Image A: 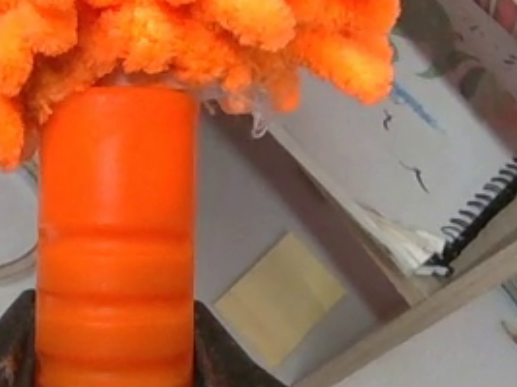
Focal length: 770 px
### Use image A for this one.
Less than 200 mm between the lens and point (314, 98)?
No.

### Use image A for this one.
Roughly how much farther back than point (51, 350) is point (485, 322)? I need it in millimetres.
Estimated 444 mm.

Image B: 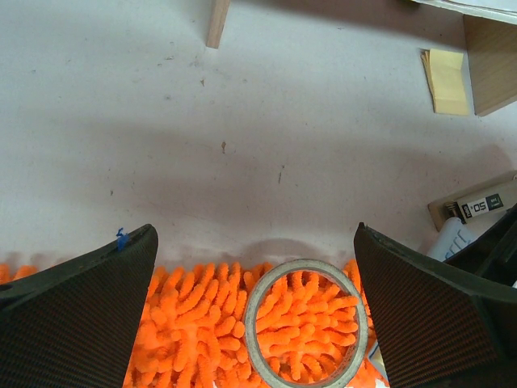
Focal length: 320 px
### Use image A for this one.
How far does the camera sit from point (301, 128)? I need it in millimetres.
I'd estimate 352 mm.

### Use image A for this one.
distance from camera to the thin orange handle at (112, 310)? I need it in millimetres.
I'd estimate 103 mm.

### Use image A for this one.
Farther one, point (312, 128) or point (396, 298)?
My answer is point (396, 298).

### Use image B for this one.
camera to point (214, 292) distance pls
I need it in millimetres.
Looks like 213 mm.

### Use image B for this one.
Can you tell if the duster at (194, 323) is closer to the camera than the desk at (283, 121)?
Yes.

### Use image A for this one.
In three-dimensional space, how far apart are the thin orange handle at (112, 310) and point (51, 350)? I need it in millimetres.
Just about 11 mm.

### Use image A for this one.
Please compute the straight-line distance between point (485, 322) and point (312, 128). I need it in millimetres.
That's roughly 260 mm.

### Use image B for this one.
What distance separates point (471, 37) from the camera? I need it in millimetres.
394 mm.

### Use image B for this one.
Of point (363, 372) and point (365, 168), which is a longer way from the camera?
Point (365, 168), it's more distant.

